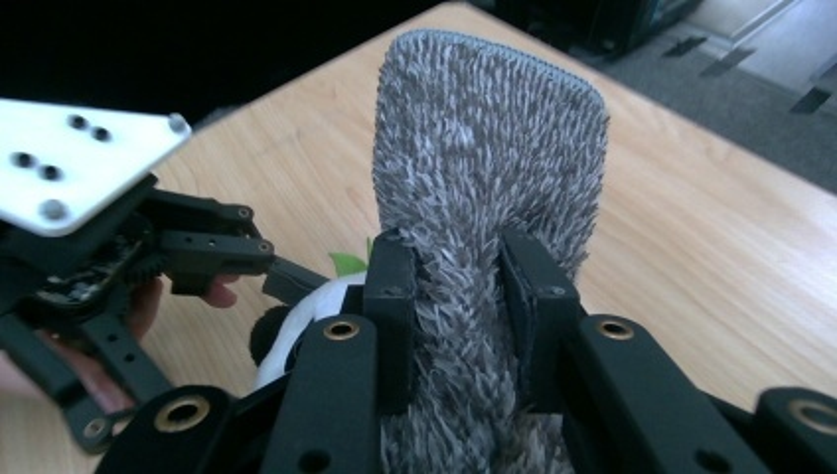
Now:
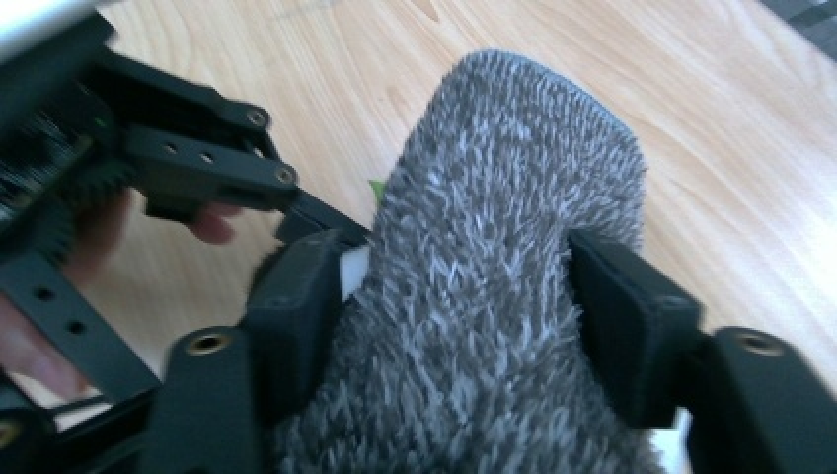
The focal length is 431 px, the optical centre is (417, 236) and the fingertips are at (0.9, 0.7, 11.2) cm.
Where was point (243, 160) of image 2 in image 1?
[236, 241]
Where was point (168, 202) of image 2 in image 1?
[188, 280]
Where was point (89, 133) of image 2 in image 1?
[140, 238]
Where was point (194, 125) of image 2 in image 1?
[203, 225]
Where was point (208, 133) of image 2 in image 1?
[212, 228]
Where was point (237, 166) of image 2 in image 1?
[233, 245]
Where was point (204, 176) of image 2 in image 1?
[211, 255]
